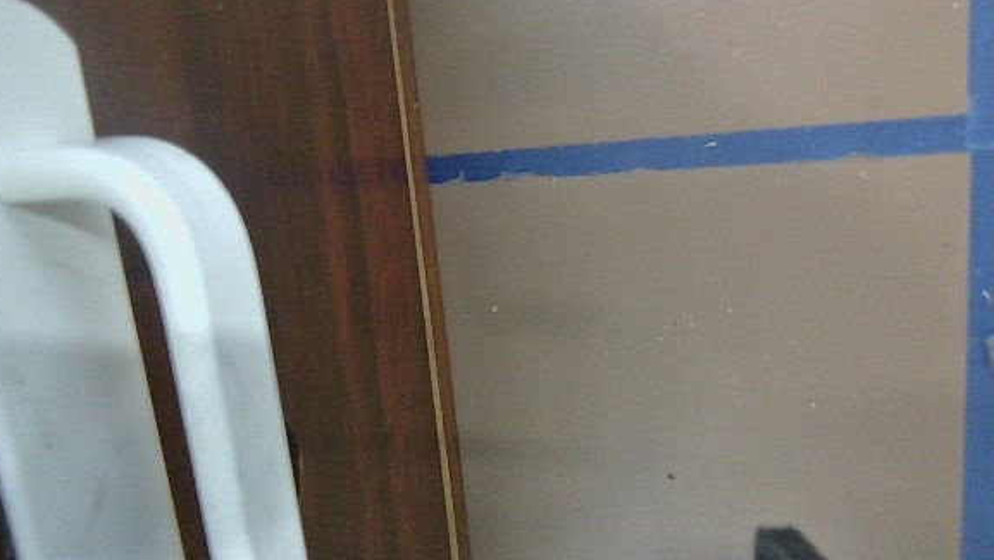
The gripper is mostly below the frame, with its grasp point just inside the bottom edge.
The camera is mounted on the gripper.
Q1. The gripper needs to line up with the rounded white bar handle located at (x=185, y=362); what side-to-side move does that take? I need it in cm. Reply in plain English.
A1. The off-center distance of the rounded white bar handle located at (x=185, y=362) from the gripper centerline is 4.9 cm left.

